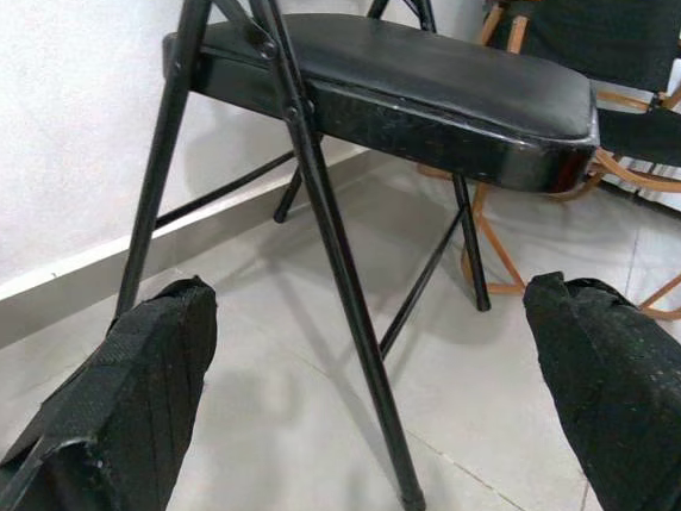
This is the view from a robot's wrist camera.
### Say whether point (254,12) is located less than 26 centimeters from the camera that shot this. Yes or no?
No.

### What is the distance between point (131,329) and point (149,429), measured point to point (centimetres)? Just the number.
1.6

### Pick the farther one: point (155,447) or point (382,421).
point (382,421)

